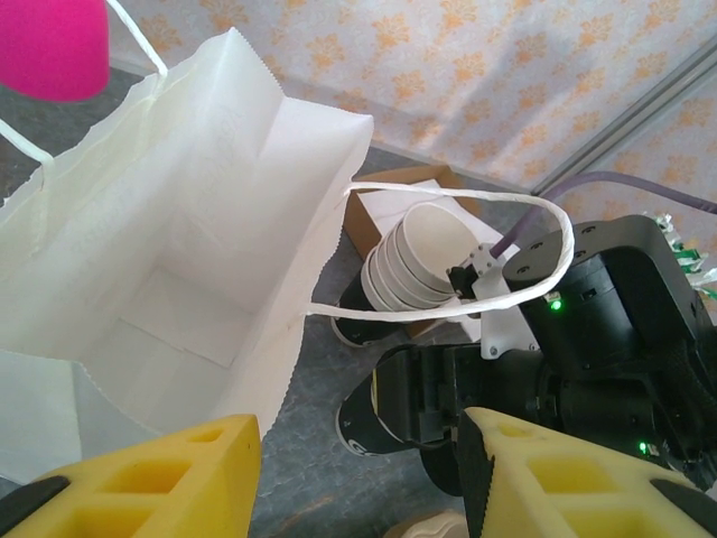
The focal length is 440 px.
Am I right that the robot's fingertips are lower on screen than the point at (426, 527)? No.
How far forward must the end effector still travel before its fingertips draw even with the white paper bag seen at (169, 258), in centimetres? 32 cm forward.
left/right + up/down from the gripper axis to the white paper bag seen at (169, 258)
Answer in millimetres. The gripper should go 183 mm to the left and 103 mm down.
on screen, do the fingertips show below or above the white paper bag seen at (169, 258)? The fingertips appear below the white paper bag seen at (169, 258) in the camera image.
